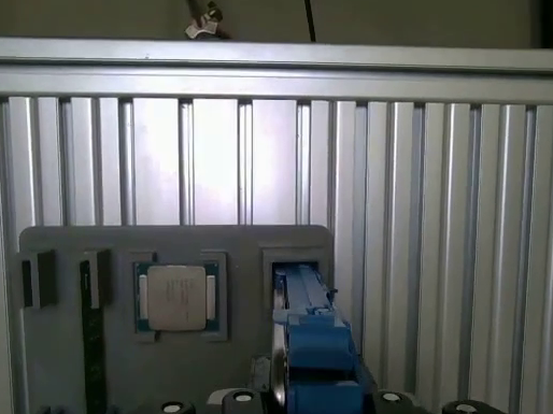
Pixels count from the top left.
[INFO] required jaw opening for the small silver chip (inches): 1.4
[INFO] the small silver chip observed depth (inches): 10.6
